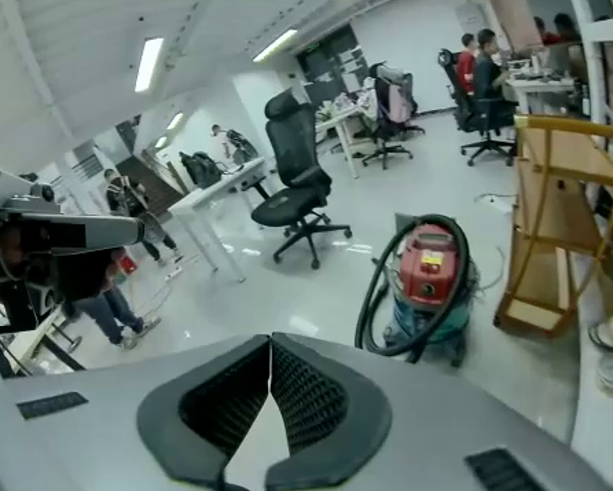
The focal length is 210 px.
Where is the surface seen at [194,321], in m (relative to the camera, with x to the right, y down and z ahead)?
(-0.877, 0.622, 1.471)

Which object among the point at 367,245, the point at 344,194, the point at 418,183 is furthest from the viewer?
the point at 344,194

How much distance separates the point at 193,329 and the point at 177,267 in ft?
4.375

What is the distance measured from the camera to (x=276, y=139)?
1542mm

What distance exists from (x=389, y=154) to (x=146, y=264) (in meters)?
4.374

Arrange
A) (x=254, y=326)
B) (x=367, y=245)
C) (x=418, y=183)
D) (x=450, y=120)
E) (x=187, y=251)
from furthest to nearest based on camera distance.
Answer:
(x=450, y=120), (x=187, y=251), (x=418, y=183), (x=367, y=245), (x=254, y=326)

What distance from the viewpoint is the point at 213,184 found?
152.8 centimetres

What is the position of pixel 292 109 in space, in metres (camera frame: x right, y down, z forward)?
(-0.077, -0.970, 1.319)

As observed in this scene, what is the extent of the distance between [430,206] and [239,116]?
435.1 centimetres

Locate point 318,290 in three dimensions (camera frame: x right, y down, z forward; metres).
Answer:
(0.078, 0.290, 1.334)

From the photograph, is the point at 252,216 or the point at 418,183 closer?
the point at 252,216

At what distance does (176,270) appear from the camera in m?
2.355

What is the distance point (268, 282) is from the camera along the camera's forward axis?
1574mm

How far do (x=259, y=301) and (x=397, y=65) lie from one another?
5401 mm

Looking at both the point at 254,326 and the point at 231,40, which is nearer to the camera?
the point at 254,326

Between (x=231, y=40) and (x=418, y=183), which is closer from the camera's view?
(x=418, y=183)

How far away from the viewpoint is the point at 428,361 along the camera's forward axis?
777mm

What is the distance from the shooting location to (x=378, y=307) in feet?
3.554

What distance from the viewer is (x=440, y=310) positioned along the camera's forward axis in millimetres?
580

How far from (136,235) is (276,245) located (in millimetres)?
1832

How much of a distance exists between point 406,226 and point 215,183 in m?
1.399

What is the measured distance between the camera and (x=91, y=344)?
5.177 ft

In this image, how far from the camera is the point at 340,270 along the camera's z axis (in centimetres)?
141.4
